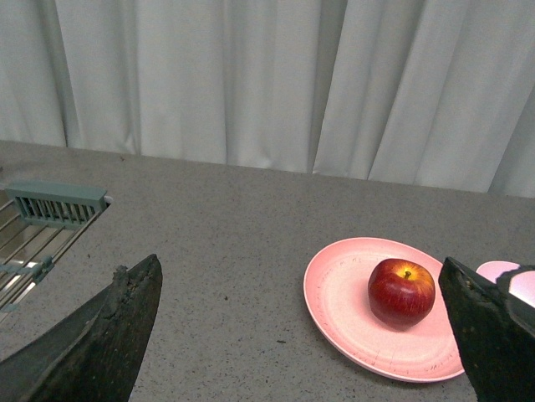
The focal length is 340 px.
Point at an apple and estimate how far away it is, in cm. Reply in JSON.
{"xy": [402, 292], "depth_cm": 38.2}
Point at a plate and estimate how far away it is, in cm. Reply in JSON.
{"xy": [420, 353], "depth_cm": 39.1}
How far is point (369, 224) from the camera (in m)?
0.610
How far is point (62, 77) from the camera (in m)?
0.731
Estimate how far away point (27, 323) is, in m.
0.398
